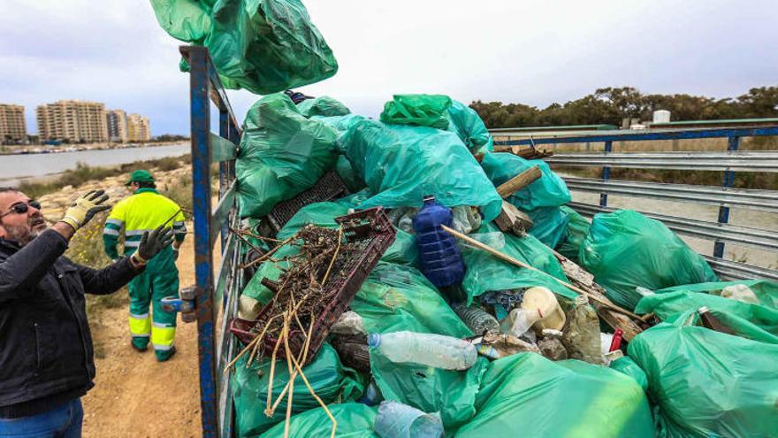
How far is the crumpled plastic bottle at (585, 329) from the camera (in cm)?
205.3
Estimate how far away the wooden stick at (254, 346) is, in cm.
165.3
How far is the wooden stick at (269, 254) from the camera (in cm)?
228.6
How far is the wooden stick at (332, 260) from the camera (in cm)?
206.8
